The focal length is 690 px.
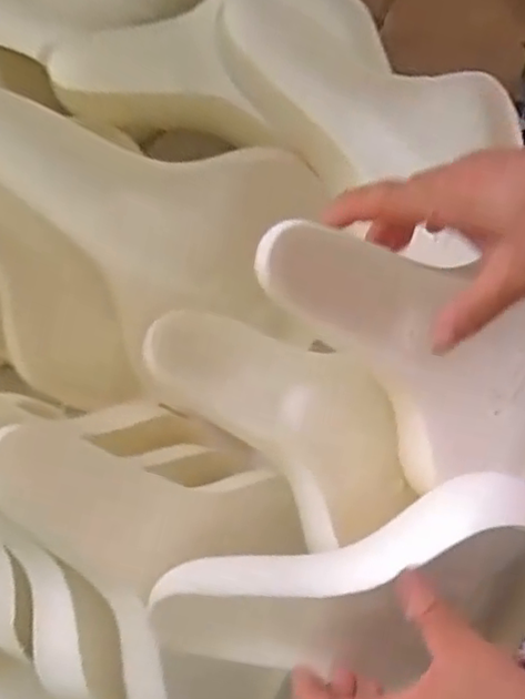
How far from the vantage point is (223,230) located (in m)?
0.515

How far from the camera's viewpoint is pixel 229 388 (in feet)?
1.360

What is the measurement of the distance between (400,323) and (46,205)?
9.09 inches

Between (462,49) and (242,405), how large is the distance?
43.1cm

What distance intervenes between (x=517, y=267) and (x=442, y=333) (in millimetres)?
49

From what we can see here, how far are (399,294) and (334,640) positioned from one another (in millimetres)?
211

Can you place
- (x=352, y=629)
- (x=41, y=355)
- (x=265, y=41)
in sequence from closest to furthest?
1. (x=352, y=629)
2. (x=265, y=41)
3. (x=41, y=355)

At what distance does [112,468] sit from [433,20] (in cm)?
49.7

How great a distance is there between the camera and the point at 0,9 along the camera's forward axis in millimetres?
566

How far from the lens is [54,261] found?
0.518 meters

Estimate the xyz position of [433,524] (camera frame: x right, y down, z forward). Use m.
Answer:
(0.097, 0.100, 0.372)

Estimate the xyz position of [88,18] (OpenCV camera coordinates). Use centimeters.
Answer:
(-11.5, -22.3, 60.4)

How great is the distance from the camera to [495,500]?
1.223 feet

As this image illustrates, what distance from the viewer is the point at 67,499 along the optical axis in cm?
39.3

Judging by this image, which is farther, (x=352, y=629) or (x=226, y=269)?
(x=226, y=269)

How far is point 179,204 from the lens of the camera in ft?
1.661

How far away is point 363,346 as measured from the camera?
41.4 centimetres

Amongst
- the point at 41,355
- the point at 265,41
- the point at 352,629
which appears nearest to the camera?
the point at 352,629

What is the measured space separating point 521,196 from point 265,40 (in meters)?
0.208

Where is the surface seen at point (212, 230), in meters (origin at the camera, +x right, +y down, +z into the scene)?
(-0.028, -0.072, 0.514)

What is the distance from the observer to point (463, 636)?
1.047ft
